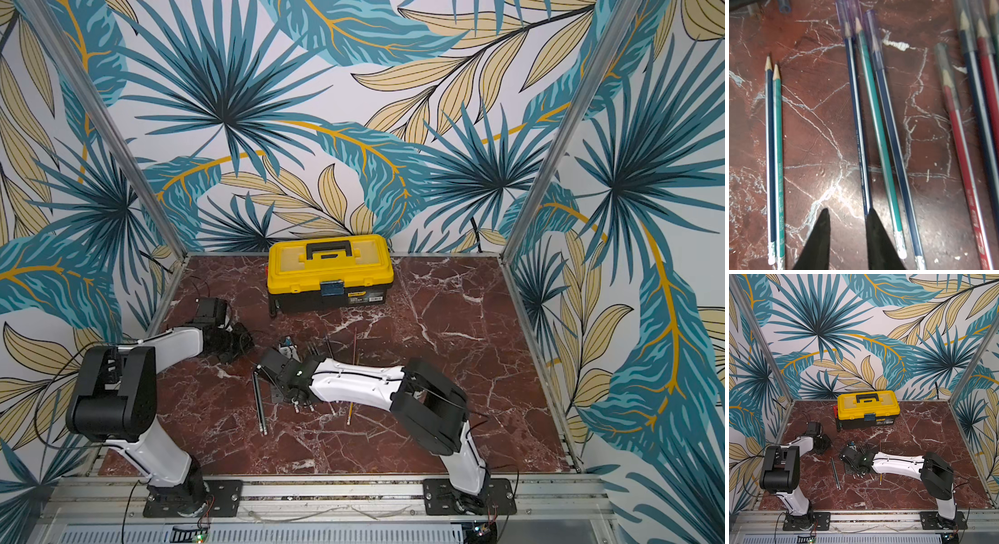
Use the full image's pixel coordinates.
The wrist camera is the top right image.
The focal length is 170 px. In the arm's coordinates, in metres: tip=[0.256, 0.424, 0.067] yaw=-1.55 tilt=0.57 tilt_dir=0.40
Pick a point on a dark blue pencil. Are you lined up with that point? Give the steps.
Dark blue pencil: at (857, 127)
Where the gripper would land: (861, 189)
Error right in the picture ≈ -0.003 m
Error up in the picture ≈ 0.048 m
Picture right, in the arm's axes = (cos(yaw), sin(yaw)) = (cos(-1.55), sin(-1.55)) = (0.021, -1.000)
Picture up, in the arm's axes = (-sin(yaw), cos(yaw)) = (1.000, 0.021)
Move = error right · picture right + error up · picture up = -0.003 · (0.021, -1.000) + 0.048 · (1.000, 0.021) = (0.048, 0.004) m
Target = tip + move = (0.256, 0.424) + (0.048, 0.004) = (0.304, 0.428) m
Length of the move = √(0.048² + 0.004²) = 0.048 m
Lined up (within 0.02 m)? 0.048 ≥ 0.02, so no
